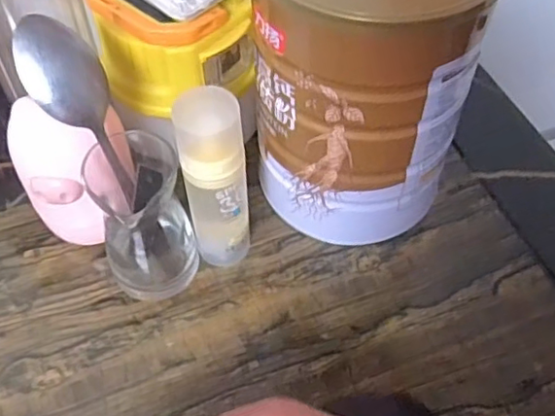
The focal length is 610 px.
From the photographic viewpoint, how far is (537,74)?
101.6 cm

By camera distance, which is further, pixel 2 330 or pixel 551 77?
pixel 551 77

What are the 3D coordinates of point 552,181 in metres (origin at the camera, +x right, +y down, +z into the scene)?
(0.196, -0.019, 0.430)

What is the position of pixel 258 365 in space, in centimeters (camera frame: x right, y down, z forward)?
(-1.1, 9.0, 36.1)

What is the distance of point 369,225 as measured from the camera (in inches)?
15.20

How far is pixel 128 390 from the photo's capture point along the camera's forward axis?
35.3 cm

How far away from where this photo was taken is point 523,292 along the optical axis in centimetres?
38.2

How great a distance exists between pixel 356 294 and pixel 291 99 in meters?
0.138

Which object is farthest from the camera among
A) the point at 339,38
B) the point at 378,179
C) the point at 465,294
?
the point at 465,294

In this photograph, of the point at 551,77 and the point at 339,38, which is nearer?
the point at 339,38

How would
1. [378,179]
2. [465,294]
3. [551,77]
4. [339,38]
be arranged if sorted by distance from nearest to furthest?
[339,38] → [378,179] → [465,294] → [551,77]

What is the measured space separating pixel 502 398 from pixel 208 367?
0.548ft

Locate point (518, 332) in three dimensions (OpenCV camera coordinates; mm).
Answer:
(144, 74, 368)

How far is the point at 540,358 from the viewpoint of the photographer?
1.181ft

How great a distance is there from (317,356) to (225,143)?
5.47 inches

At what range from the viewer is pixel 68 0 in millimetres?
373

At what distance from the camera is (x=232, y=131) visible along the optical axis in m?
0.312

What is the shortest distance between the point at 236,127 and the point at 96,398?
0.561ft

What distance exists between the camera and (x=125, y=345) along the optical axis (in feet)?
1.206

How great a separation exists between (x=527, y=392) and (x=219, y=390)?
0.174 m

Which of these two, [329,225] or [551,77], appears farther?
[551,77]

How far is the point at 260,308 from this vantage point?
1.248ft

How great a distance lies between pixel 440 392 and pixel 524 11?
809mm
